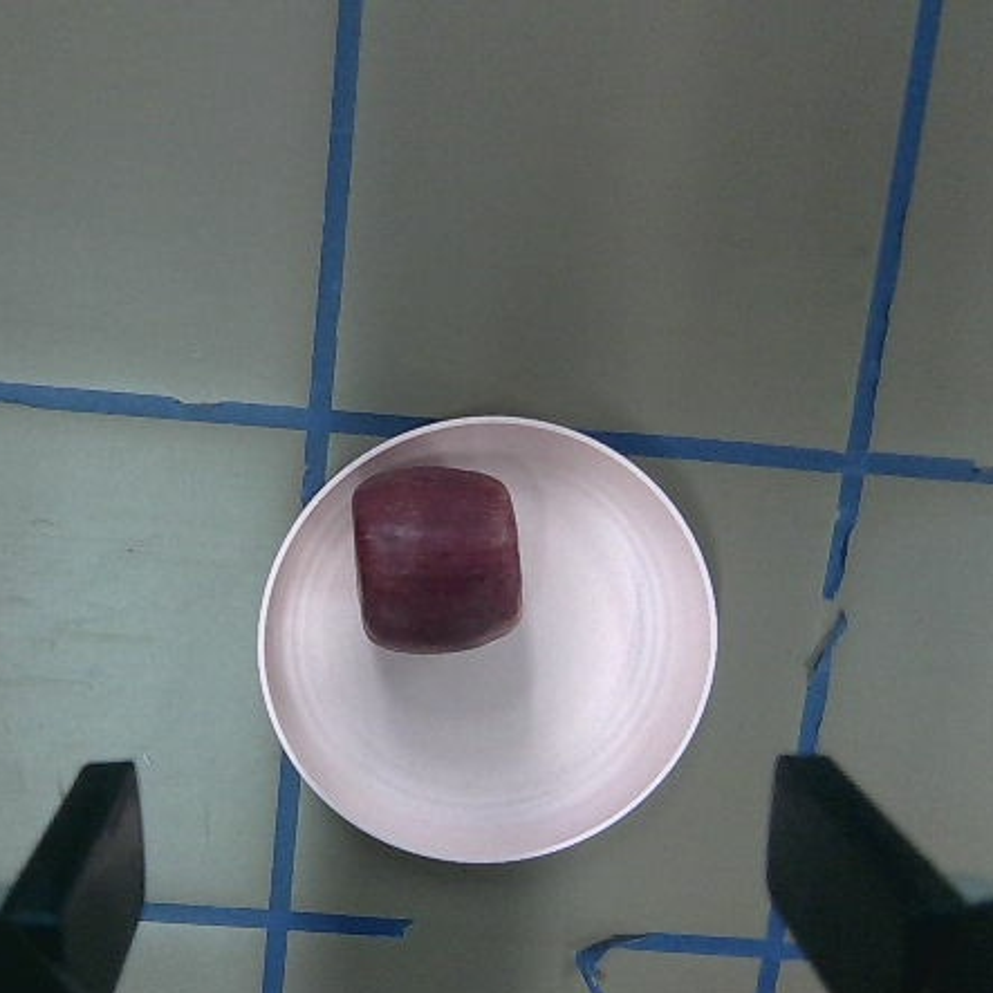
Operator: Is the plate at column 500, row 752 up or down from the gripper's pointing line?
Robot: down
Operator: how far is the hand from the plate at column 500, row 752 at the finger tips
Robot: ~324 mm
